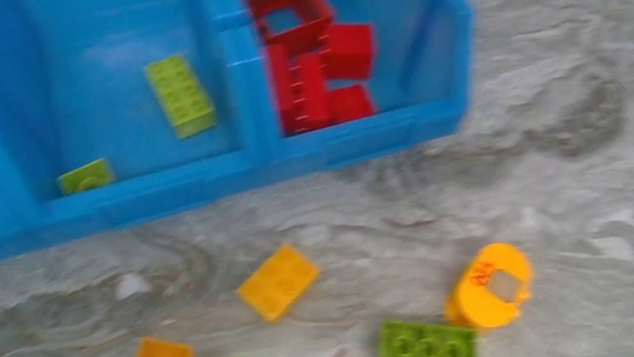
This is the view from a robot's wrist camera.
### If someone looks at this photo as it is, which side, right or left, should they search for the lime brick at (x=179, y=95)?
left

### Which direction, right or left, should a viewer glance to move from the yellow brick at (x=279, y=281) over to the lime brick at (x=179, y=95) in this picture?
left

